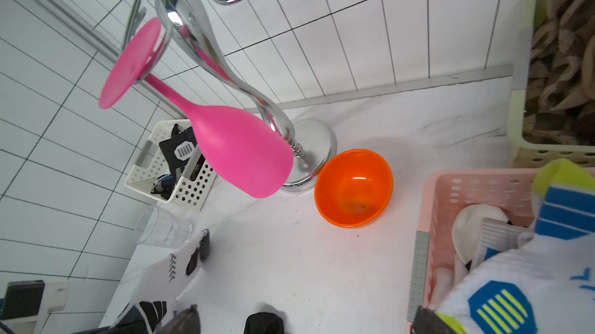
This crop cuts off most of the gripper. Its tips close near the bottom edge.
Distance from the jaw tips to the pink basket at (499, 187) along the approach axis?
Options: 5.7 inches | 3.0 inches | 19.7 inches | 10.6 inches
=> 5.7 inches
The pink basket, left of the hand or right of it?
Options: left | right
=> right
